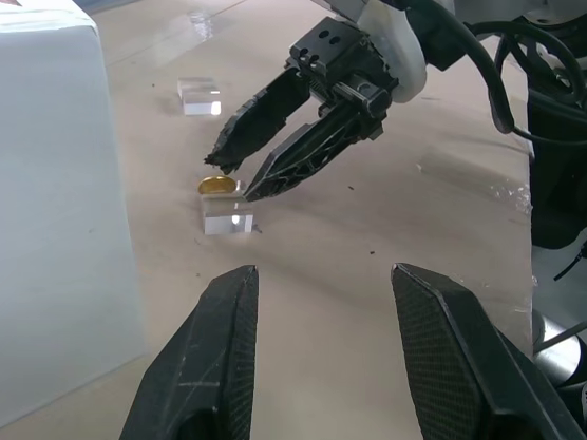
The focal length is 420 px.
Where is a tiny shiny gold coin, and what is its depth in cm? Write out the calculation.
Position in the image: (210, 185)
Edge pixels: (199, 185), (235, 185)
Size in the image = 235 - 199 = 36 px
True size: about 2.2 cm
Depth = focal length * true size / size in the image = 420 * 2.2 / 36 = 25.7 cm
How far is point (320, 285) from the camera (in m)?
0.226
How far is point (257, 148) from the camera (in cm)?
25.0
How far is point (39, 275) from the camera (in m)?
0.126
